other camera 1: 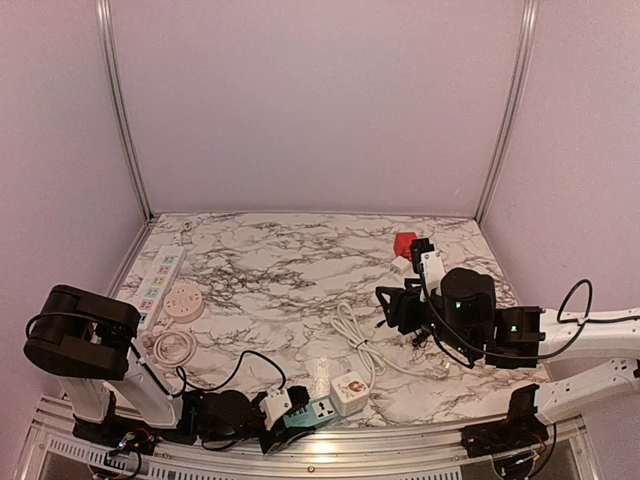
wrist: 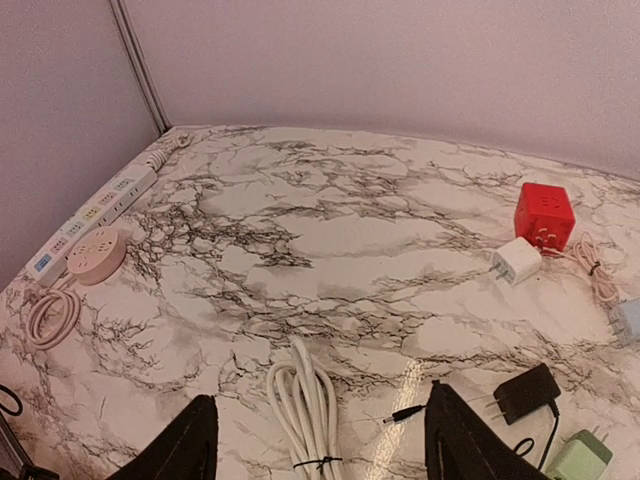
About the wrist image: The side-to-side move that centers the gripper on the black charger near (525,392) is 176 mm right.
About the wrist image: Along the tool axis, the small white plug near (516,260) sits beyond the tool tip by 215 mm.
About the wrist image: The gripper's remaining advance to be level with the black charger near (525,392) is 87 mm.
